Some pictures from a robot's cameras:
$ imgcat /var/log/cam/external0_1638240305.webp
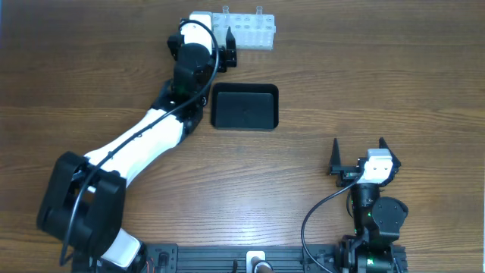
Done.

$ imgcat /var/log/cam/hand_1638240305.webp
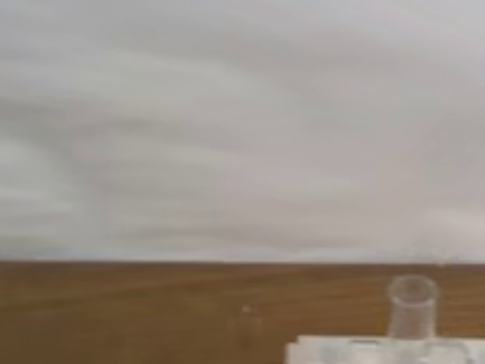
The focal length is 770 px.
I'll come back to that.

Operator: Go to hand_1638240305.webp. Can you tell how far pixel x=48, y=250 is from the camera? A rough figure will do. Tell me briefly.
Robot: About 461 millimetres from the camera.
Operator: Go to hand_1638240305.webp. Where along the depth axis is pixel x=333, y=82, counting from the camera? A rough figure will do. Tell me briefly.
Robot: Maybe 385 millimetres.
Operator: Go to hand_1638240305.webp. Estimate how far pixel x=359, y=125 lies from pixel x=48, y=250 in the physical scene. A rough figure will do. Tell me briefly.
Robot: About 194 millimetres.
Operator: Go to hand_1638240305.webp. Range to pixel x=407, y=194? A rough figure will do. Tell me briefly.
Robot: Estimated at 423 millimetres.
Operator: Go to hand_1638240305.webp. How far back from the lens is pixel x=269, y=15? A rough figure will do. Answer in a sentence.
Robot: The depth is 367 millimetres.
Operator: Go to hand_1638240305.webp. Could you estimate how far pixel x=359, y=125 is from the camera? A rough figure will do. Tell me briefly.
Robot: Around 399 millimetres.
